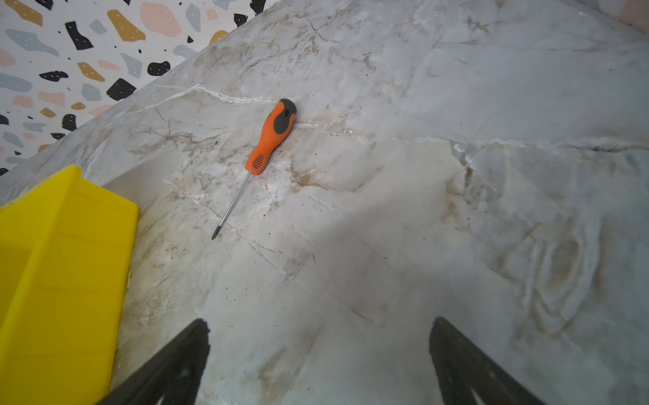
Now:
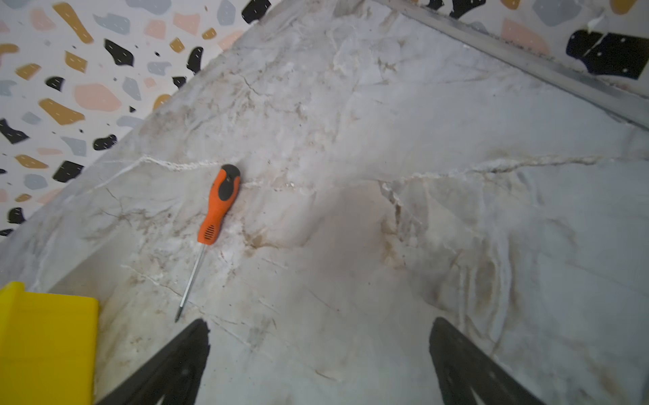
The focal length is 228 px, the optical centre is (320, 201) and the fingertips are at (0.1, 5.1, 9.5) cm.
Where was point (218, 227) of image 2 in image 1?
[266, 159]
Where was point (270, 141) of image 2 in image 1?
[331, 86]
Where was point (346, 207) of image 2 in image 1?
[408, 161]
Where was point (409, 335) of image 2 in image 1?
[462, 296]
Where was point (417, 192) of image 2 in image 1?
[495, 158]
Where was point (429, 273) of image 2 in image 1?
[496, 240]
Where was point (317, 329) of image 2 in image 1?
[360, 271]
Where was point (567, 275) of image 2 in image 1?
out of view
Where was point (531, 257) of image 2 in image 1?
[628, 244]
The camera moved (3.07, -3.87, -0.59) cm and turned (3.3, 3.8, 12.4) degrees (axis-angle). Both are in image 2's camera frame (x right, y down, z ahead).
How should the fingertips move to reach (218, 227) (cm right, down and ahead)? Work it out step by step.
Same point in image 1: (266, 159)
Lens distortion: small, but non-square pixels can throw off triangulation
Depth by eye ~ 24.3 cm
Right of the camera ~ -10.9 cm
Down from the camera ~ 2.6 cm
From the fingertips = (right, down, depth) - fingertips = (-10.9, 2.6, 24.3) - (0.1, 5.1, 9.5) = (-11.0, -2.5, 14.8) cm
Would closing now pinch that exact spot? no
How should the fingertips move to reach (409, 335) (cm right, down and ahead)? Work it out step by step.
Same point in image 1: (462, 296)
Lens distortion: small
Corrected for the turn = (462, 296) rotated by (-3.3, -3.8, -12.4) degrees = (462, 277)
Parallax in y = 277 - 335 = -58 px
Pixels from centre = 277 - 201 = 76 px
Depth = (focal length * move down - pixels from centre * move ahead) / parallax = (228 * (-3.87) - 76 * (-0.59)) / (-58) = (-882.36 - (-44.84)) / (-58) = -837.52 / (-58) = 14.4 cm
Right of the camera ~ 5.7 cm
Down from the camera ~ 8.0 cm
From the fingertips = (right, down, depth) - fingertips = (5.7, 8.0, 14.4) - (0.1, 5.1, 9.5) = (5.6, 2.9, 4.9) cm
Would closing now pinch that exact spot? no
